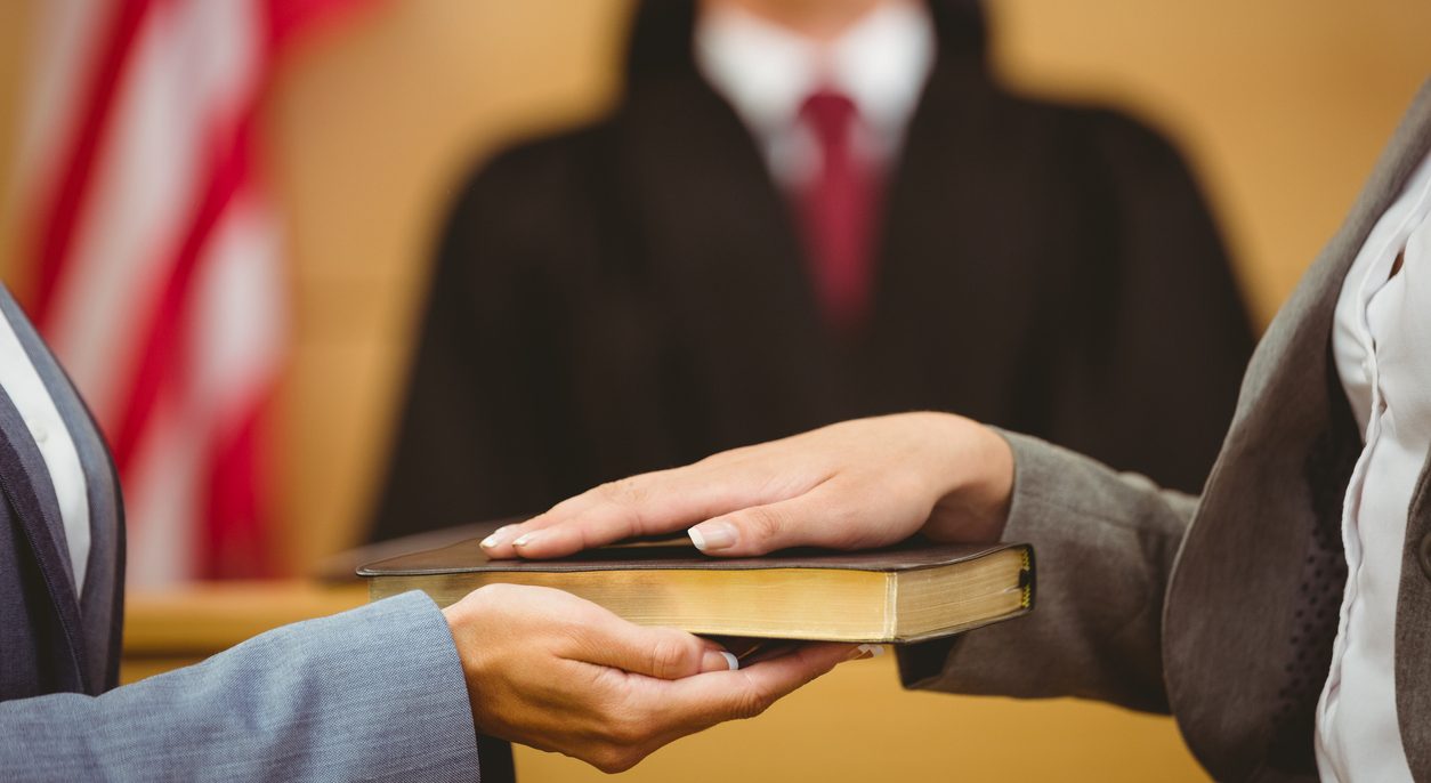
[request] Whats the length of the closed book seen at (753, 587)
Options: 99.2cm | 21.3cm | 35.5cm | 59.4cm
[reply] 21.3cm
